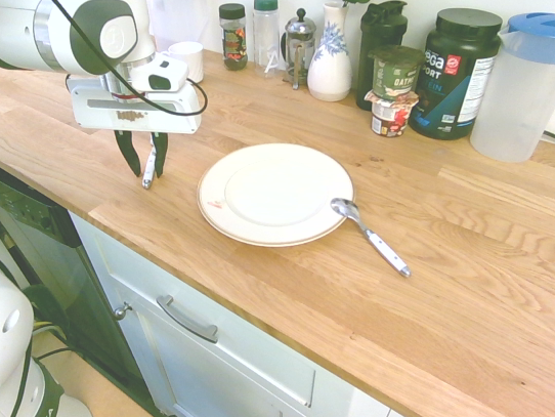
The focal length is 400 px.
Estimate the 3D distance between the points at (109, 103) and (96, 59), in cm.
16.9
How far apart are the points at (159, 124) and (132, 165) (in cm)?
10.9
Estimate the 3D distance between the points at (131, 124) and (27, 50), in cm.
19.5
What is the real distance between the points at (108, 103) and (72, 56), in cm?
17.4
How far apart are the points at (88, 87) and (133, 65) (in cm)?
9.9
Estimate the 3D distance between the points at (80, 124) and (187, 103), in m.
0.190
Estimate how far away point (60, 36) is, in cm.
44.6
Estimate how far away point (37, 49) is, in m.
0.462
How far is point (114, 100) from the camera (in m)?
0.623
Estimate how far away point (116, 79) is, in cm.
57.0
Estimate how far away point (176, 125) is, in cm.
63.5
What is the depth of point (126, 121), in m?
0.640
